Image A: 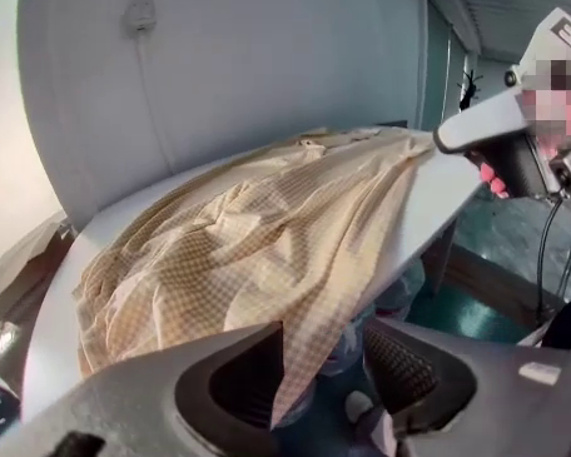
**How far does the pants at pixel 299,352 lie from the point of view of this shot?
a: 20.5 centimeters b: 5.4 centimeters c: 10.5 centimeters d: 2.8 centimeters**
c

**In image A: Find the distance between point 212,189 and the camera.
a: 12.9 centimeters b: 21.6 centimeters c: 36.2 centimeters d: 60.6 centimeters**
c

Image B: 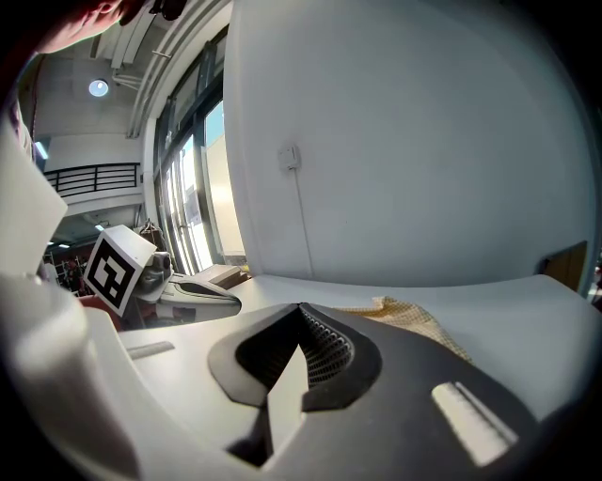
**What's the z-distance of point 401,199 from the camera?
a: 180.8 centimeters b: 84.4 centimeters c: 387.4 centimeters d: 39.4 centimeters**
d

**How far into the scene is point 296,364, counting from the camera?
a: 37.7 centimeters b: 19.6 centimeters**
b

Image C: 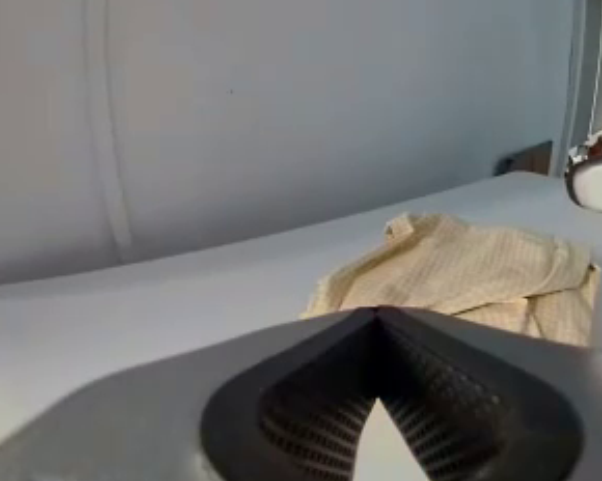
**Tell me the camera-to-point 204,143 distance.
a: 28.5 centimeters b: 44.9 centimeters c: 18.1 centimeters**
b

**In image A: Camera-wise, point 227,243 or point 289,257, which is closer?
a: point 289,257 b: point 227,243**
a

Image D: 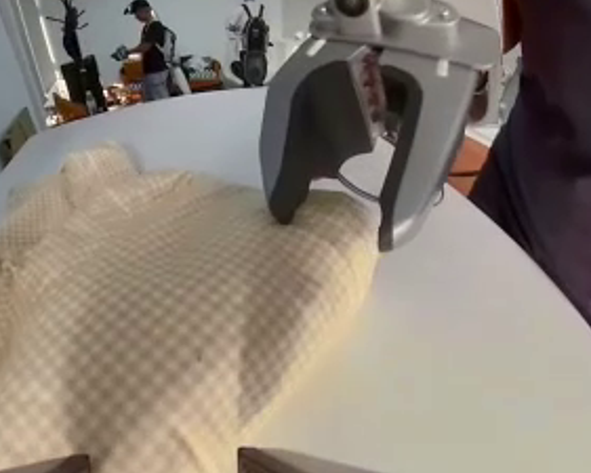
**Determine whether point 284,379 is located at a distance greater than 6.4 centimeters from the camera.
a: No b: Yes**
b

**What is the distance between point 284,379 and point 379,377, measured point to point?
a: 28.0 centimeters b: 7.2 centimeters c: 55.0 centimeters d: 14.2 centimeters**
b

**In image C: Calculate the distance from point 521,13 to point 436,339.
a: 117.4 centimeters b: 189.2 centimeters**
a

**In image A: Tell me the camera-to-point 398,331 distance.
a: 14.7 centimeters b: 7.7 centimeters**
b

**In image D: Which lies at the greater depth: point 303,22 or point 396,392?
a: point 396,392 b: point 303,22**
b

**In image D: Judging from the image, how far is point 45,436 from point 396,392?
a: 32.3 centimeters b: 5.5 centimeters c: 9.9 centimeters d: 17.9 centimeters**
d

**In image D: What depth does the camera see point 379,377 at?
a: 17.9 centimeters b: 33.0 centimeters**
a

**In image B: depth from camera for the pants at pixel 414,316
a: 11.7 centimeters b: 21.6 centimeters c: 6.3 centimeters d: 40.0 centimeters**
b

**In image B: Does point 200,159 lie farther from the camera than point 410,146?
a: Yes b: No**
a

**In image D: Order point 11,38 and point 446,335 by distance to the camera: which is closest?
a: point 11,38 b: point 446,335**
b

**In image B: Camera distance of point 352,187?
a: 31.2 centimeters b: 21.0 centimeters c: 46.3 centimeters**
c

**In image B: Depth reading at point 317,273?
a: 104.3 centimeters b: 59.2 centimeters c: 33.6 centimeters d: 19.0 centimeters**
b

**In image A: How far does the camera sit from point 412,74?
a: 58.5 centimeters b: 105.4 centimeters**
b

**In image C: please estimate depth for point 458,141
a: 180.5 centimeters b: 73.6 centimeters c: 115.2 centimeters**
b

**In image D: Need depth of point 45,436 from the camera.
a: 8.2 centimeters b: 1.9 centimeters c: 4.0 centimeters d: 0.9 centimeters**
a

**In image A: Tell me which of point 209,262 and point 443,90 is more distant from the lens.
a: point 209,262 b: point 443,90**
b

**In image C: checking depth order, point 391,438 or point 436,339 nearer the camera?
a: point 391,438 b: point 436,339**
b

